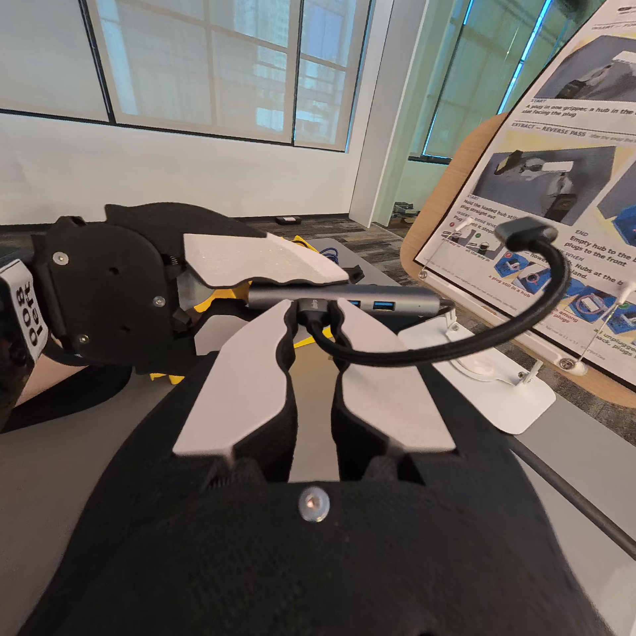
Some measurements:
> Give the depth of the black plug near 311,307 relative to the camera.
about 0.133 m
> How far does the camera sit from the surface at 592,340?
about 0.265 m
> What's the camera depth reading for the surface at 187,454?
about 0.063 m
> Need depth of the surface at 220,148 from the camera.
about 2.435 m
> Where along the depth axis is the surface at 457,225, counting from the camera?
about 0.376 m
